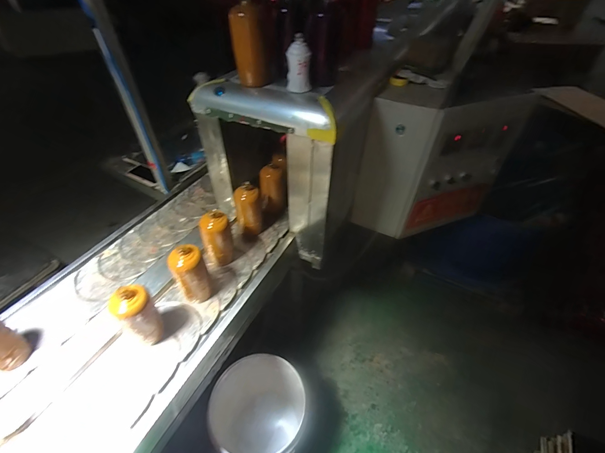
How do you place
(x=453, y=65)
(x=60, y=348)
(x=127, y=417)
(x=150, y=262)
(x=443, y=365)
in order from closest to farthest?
(x=127, y=417)
(x=60, y=348)
(x=150, y=262)
(x=453, y=65)
(x=443, y=365)

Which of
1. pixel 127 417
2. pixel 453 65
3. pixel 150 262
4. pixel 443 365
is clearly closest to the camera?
pixel 127 417

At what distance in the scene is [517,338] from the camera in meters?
1.30

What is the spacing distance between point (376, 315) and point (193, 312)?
3.363 feet

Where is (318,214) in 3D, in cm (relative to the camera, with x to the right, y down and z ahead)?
(4.7, -3.4, 86.6)

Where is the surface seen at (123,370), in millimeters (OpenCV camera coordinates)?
(-411, 332, 685)

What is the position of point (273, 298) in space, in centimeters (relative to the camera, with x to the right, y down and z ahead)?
(-10.5, 25.9, 107.4)

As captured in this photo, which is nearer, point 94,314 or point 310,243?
point 94,314

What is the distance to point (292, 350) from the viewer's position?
1439 mm

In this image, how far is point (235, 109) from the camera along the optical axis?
2.468 ft

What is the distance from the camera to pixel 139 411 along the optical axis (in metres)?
0.63

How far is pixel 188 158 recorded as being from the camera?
62.34 inches

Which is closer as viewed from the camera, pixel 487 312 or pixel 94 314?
pixel 94 314

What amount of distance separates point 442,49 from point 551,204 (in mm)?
834

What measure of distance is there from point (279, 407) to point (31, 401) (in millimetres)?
836

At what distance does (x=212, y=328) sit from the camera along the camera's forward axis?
2.469 ft

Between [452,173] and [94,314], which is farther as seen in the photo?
[452,173]

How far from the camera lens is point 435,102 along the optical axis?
32.98 inches

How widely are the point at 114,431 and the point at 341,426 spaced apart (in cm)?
87.1

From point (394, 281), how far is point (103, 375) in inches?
50.85

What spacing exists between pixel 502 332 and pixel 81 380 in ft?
4.99

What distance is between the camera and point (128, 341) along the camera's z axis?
2.393 ft

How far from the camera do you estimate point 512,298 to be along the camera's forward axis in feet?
4.36
